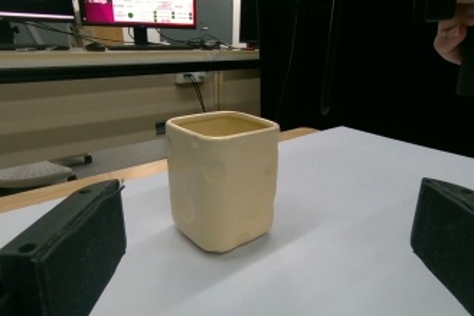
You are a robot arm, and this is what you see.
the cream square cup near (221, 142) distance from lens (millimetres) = 232
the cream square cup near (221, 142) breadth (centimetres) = 9.6
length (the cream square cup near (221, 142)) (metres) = 0.137
